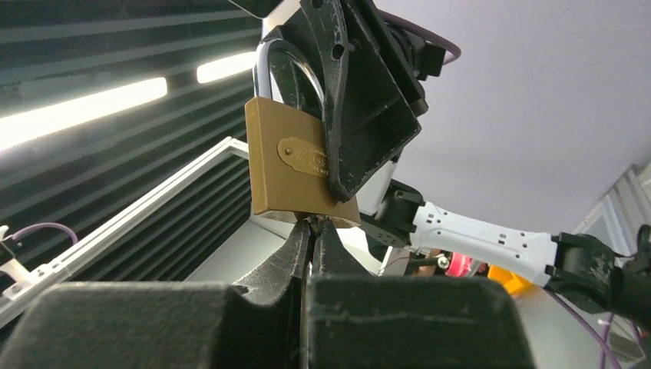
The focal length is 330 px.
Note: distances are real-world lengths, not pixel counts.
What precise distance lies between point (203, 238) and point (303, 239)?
4.161 metres

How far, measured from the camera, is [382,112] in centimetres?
19.0

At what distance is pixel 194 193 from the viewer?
3.478 metres

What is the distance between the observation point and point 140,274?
3.300 meters

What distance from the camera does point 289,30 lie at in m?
0.204

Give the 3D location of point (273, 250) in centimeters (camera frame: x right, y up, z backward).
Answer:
(-68.1, -79.9, -392.0)

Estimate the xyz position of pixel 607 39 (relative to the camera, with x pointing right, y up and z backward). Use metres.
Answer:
(0.452, 0.234, -0.539)

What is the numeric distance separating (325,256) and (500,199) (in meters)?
0.783

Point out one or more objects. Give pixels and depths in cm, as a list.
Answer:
- thin key (312, 221): 13.9 cm

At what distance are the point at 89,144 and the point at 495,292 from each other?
9.248 feet

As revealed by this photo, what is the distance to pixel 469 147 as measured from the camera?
73.7cm

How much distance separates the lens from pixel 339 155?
15.6cm

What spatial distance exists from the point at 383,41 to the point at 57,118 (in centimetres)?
207.5

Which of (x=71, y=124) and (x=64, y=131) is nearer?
(x=71, y=124)

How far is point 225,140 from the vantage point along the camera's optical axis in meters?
1.025

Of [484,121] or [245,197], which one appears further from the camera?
[245,197]

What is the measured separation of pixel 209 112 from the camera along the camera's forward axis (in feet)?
10.433

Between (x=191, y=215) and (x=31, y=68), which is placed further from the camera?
(x=191, y=215)
